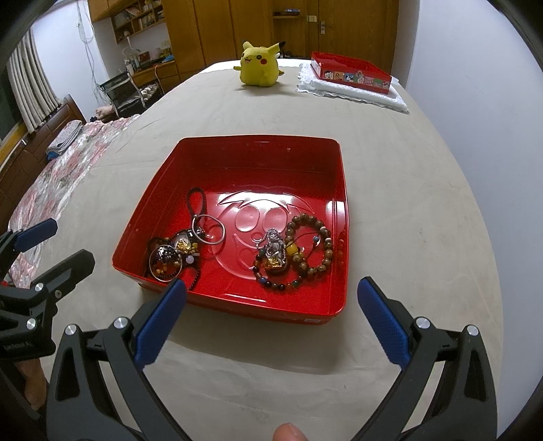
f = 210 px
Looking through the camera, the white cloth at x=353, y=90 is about 484 millimeters away.
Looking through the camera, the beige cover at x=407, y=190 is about 300 millimeters away.
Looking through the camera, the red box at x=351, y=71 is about 479 millimeters away.
